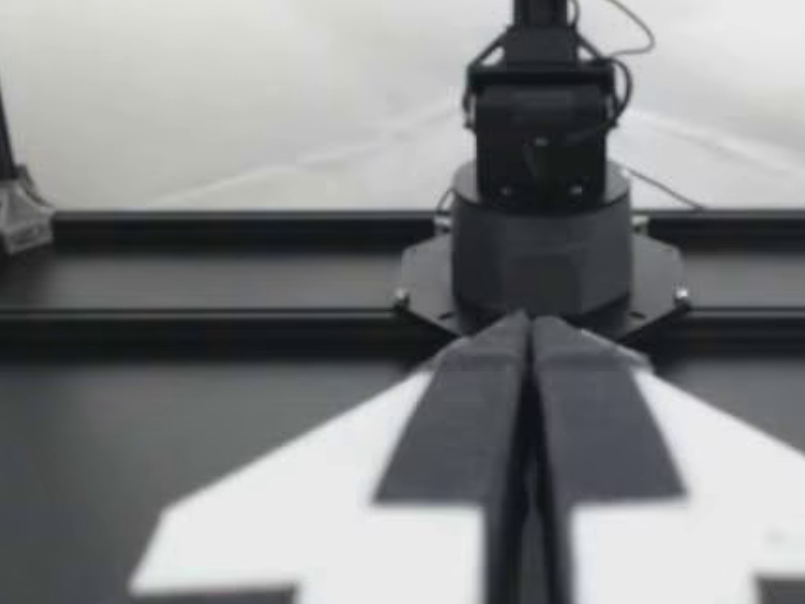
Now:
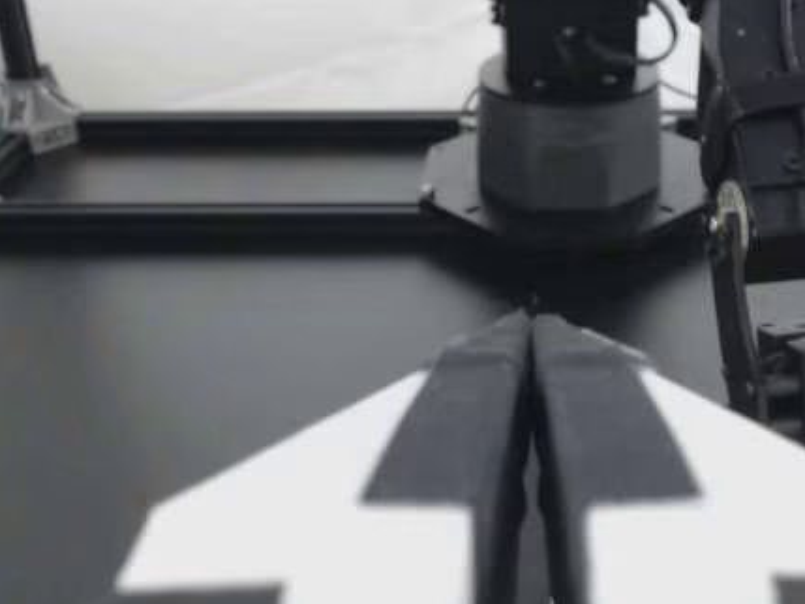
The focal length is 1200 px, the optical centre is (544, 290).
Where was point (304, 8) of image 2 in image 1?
[280, 108]
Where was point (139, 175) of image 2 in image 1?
[114, 277]
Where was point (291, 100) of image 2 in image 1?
[267, 197]
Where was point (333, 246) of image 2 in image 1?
[306, 352]
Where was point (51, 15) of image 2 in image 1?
[28, 117]
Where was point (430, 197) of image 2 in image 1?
[404, 303]
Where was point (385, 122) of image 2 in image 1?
[360, 222]
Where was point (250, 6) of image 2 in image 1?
[227, 106]
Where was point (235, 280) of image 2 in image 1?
[208, 388]
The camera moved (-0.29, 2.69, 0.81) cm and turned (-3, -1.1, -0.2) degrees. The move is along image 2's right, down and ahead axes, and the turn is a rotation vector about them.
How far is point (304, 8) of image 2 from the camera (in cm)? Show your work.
In image 1: (280, 108)
Lens distortion: small
Corrected for the turn = (280, 108) rotated by (3, 1.1, 0.2) degrees = (302, 43)
Shift in y = 43 - 8 = 35 px
Pixels from centre = 43 - 290 = -247 px
Depth = (focal length × move down - pixels from centre × move ahead) / shift = (1200 × 2.69 - (-247) × 0.81) / 35 = (3228 - (-200.07)) / 35 = 3428.07 / 35 = 97.9 cm
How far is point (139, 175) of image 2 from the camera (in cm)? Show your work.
In image 1: (114, 277)
Lens distortion: small
Corrected for the turn = (114, 277) rotated by (3, 1.1, 0.2) degrees = (139, 213)
Shift in y = 213 - 175 = 38 px
Pixels from centre = 213 - 290 = -77 px
Depth = (focal length × move down - pixels from centre × move ahead) / shift = (1200 × 2.69 - (-77) × 0.81) / 38 = (3228 - (-62.37)) / 38 = 3290.37 / 38 = 86.6 cm
